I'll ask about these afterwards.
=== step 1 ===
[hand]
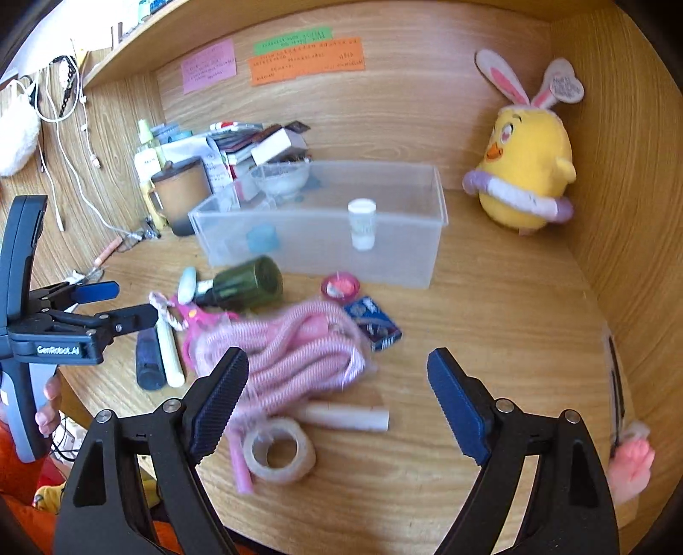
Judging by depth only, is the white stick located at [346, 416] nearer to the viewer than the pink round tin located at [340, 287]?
Yes
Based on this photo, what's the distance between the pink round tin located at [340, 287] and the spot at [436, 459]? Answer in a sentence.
The actual distance between the pink round tin located at [340, 287] and the spot at [436, 459] is close to 16.2 cm.
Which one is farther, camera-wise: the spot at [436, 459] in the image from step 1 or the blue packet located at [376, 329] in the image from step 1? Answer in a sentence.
Out of the spot at [436, 459] in the image from step 1 and the blue packet located at [376, 329] in the image from step 1, the one further from the camera is the blue packet located at [376, 329] in the image from step 1.
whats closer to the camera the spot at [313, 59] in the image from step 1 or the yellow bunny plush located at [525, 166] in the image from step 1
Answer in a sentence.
Comparing the spot at [313, 59] in the image from step 1 with the yellow bunny plush located at [525, 166] in the image from step 1, the nearer to the camera is the yellow bunny plush located at [525, 166] in the image from step 1.
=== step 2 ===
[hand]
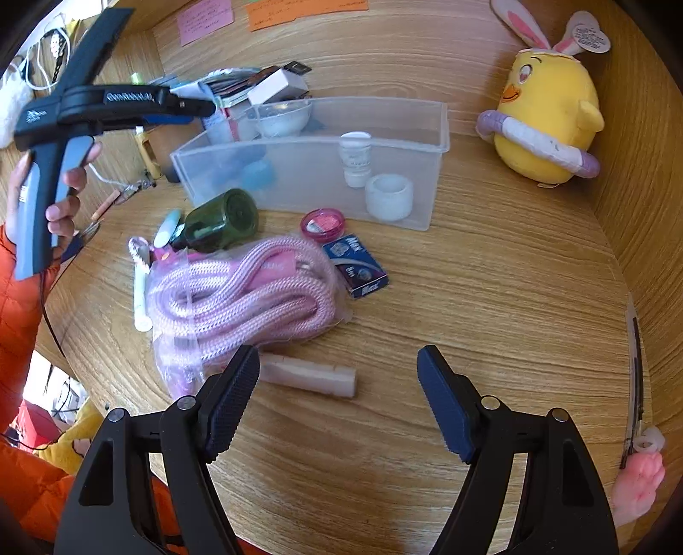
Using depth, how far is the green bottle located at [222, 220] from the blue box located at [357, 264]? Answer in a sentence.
The distance separating the green bottle located at [222, 220] and the blue box located at [357, 264] is roughly 10.0 cm.
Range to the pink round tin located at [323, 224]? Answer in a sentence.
Along the camera's viewing axis, the pink round tin located at [323, 224] is 20.1 cm out.
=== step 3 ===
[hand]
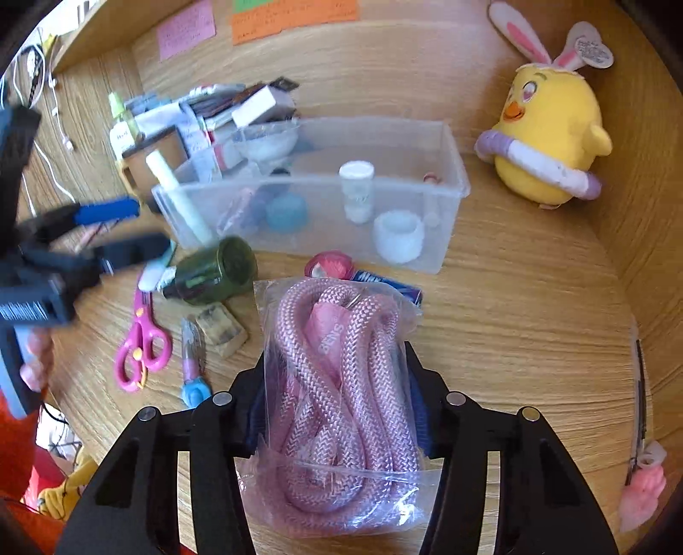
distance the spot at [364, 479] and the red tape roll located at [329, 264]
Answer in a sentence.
A straight line from the spot at [364, 479] to the red tape roll located at [329, 264] would be 14.4 cm long.
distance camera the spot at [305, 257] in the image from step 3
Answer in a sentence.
The z-distance from the camera to the spot at [305, 257] in the image from step 3 is 21.6 cm.
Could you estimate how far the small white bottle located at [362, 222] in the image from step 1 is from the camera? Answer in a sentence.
From the look of it, the small white bottle located at [362, 222] in the image from step 1 is 20.7 cm from the camera.
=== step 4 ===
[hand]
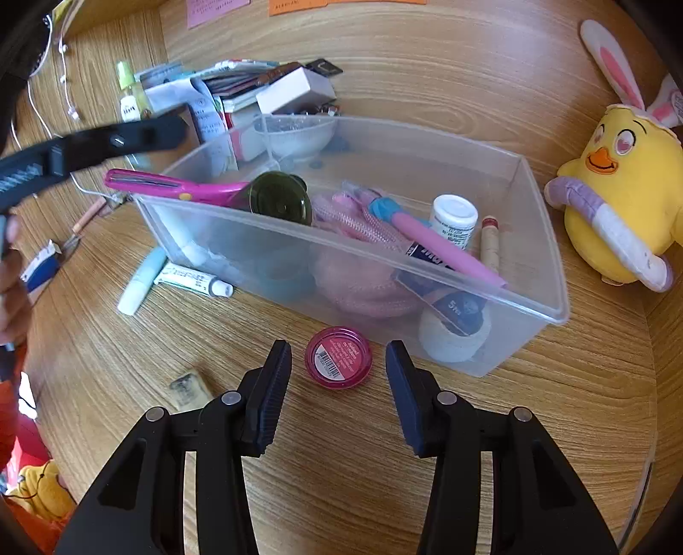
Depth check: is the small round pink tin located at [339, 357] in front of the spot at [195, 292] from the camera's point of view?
Yes
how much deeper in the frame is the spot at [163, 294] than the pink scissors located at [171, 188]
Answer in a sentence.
Measured from the camera, the spot at [163, 294] sits behind the pink scissors located at [171, 188] by 4.1 cm.
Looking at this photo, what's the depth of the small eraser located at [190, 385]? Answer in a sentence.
The estimated depth of the small eraser located at [190, 385] from the camera is 12.5 cm.
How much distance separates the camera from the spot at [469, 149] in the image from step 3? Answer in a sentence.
The camera sees the spot at [469, 149] in the image from step 3 at a depth of 33.1 cm.
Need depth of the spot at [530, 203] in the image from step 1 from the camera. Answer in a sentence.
Relative to the camera, the spot at [530, 203] in the image from step 1 sits at a depth of 21.9 cm.
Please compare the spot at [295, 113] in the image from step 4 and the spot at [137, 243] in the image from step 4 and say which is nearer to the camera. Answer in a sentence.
Comparing the spot at [295, 113] in the image from step 4 and the spot at [137, 243] in the image from step 4, the smaller distance from the camera belongs to the spot at [137, 243] in the image from step 4.
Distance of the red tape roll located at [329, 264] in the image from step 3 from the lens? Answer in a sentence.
The estimated depth of the red tape roll located at [329, 264] in the image from step 3 from the camera is 19.0 cm.
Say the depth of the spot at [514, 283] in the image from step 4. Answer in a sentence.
Looking through the camera, the spot at [514, 283] in the image from step 4 is about 13.1 cm away.
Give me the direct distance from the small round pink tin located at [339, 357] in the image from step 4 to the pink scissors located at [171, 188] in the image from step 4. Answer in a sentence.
As the crow flies, the small round pink tin located at [339, 357] in the image from step 4 to the pink scissors located at [171, 188] in the image from step 4 is 15.1 cm.
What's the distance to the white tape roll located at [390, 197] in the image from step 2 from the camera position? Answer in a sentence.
The z-distance from the camera to the white tape roll located at [390, 197] in the image from step 2 is 18.5 cm.
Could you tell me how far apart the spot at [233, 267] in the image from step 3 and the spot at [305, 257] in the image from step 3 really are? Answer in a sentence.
Between the spot at [233, 267] in the image from step 3 and the spot at [305, 257] in the image from step 3, the distance is 6.8 cm.
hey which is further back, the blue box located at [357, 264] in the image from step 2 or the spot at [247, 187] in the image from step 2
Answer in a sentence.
Measured from the camera, the farther of the blue box located at [357, 264] in the image from step 2 and the spot at [247, 187] in the image from step 2 is the spot at [247, 187] in the image from step 2.
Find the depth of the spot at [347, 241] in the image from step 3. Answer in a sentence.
The z-distance from the camera to the spot at [347, 241] in the image from step 3 is 19.1 cm.
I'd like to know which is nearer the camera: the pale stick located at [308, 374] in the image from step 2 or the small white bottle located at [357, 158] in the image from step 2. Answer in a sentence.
For the pale stick located at [308, 374] in the image from step 2 versus the small white bottle located at [357, 158] in the image from step 2, closer to the camera is the pale stick.
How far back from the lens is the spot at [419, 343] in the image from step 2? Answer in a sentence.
From the look of it, the spot at [419, 343] in the image from step 2 is 14.0 cm from the camera.
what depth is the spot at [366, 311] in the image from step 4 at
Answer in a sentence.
The camera is separated from the spot at [366, 311] in the image from step 4 by 12.6 cm.
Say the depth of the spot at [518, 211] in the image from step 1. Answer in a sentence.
From the look of it, the spot at [518, 211] in the image from step 1 is 23.9 cm from the camera.
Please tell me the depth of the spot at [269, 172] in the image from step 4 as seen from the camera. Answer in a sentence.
The spot at [269, 172] in the image from step 4 appears at a camera distance of 12.9 cm.
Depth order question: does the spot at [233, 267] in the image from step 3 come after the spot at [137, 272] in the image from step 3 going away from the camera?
No
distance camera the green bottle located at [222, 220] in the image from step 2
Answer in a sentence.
The distance from the camera to the green bottle located at [222, 220] in the image from step 2 is 17.2 cm.
